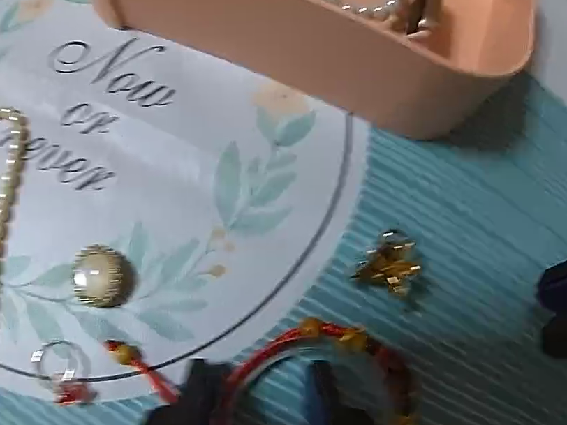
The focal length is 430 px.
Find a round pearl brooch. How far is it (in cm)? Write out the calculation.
Position in the image: (102, 277)
Opposite edges: (103, 245), (103, 308)
Size in the image = 308 - 245 = 63 px
Actual size ≈ 2.1 cm
Distance from the camera = focal length · actual size / size in the image = 430 · 2.1 / 63 = 14.3 cm
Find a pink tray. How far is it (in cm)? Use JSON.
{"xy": [464, 101], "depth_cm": 12.3}
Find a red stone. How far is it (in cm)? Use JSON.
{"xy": [59, 366], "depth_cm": 13.1}
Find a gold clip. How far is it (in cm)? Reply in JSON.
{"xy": [387, 269], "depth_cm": 14.3}
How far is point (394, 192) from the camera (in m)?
0.148
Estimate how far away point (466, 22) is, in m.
0.164
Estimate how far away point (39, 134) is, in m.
0.142
